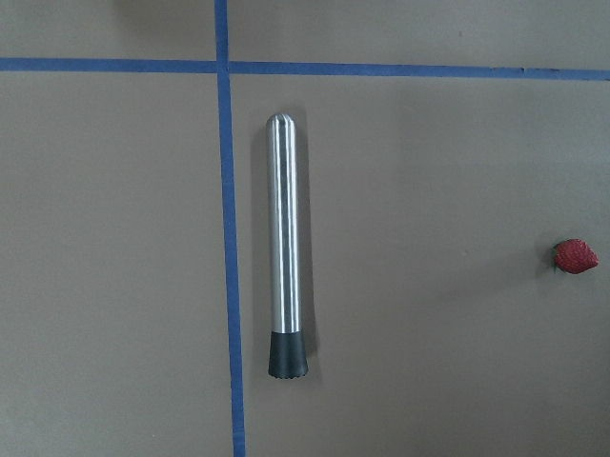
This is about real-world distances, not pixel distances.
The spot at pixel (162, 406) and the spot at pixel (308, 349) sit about 0.125 metres from each other.
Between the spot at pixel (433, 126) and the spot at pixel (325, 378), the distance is 0.237 metres.
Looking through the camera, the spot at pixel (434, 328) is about 0.393 metres away.
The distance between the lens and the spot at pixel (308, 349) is 0.374 metres.
